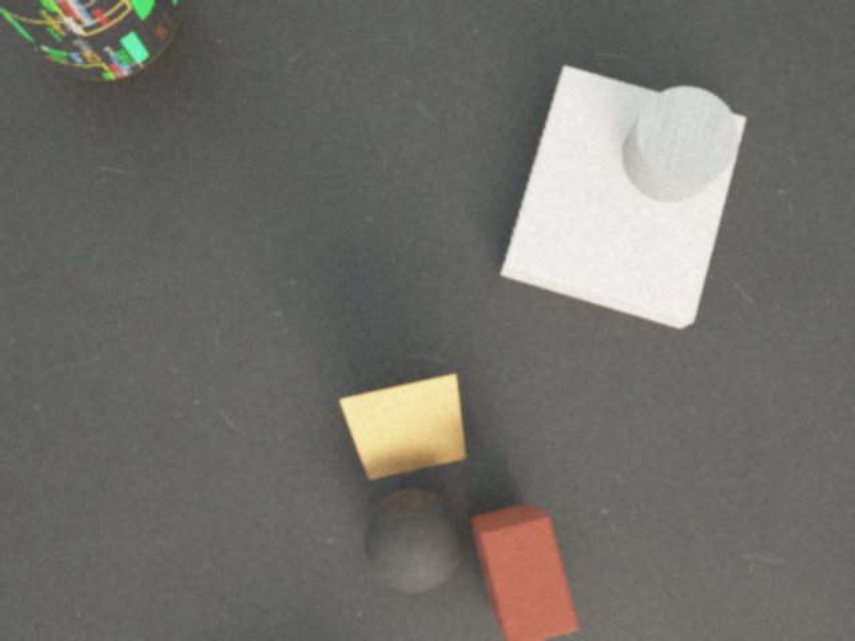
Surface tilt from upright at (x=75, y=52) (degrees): 0
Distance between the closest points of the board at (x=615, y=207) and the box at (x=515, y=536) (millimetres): 98
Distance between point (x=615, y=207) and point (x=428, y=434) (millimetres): 133
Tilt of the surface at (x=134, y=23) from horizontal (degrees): 90
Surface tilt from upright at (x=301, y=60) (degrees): 90
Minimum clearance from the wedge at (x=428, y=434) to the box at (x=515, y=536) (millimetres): 26
